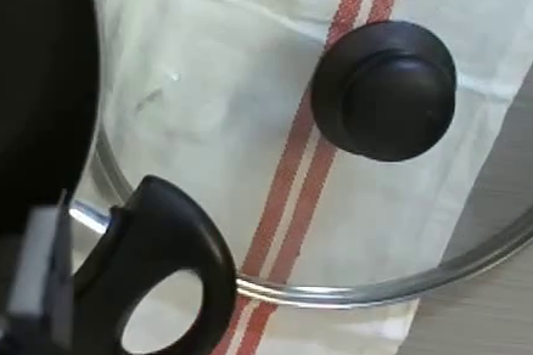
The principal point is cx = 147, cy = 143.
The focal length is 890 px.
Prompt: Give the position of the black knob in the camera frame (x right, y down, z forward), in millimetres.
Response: (95, -23, 356)

